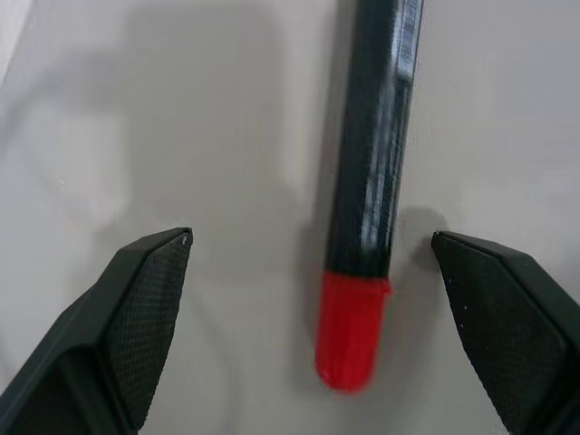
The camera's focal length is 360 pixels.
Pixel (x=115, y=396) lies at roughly 6.1 centimeters from the camera.
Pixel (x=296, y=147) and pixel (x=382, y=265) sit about 4.4 centimeters from each other.
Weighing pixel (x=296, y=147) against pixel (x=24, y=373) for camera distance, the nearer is pixel (x=24, y=373).
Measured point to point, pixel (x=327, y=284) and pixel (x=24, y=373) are 6.7 centimeters apart.
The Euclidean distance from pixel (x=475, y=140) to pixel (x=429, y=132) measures 1.2 centimeters.
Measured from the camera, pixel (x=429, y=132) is 10.2 centimeters away.
